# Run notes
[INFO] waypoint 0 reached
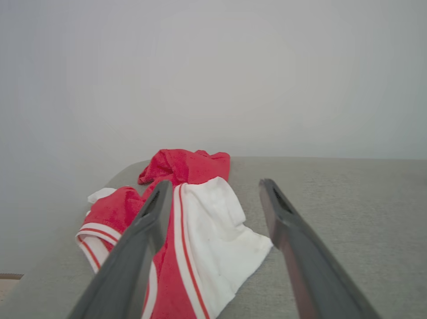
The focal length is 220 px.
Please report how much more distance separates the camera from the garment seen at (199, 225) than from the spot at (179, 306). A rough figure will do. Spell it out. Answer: Five centimetres
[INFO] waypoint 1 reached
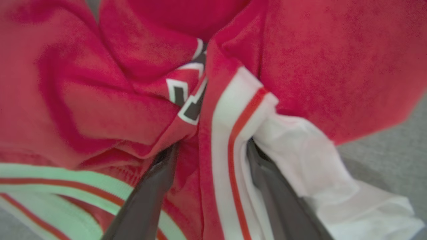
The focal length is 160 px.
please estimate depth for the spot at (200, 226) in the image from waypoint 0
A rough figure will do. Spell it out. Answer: Twenty-six centimetres
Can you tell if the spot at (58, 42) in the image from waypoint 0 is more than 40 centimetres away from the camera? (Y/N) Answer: Y
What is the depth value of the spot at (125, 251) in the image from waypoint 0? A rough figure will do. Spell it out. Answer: Seven centimetres
